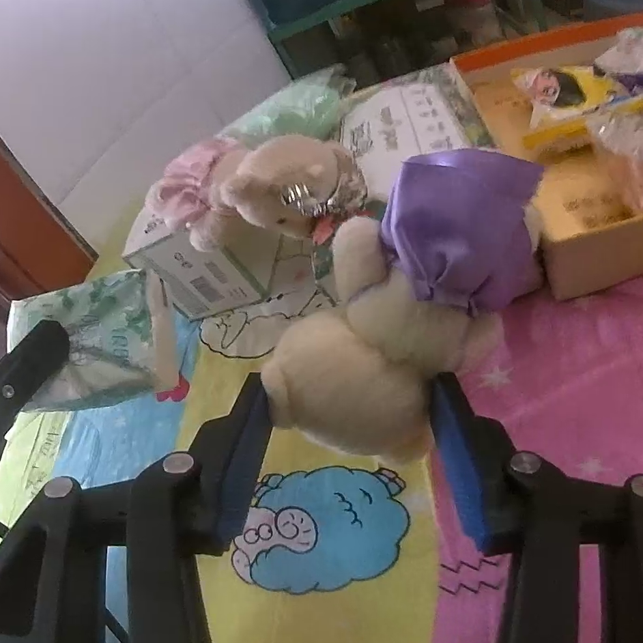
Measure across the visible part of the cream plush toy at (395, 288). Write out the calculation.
Physical size: about 5.6 cm
Endpoints: (332, 245), (487, 351)
Apparent size = sqrt((487 - 332)^2 + (351 - 245)^2) = 188 px
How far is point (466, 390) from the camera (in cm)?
15.0
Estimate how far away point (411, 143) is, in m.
0.172
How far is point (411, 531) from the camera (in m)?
0.122
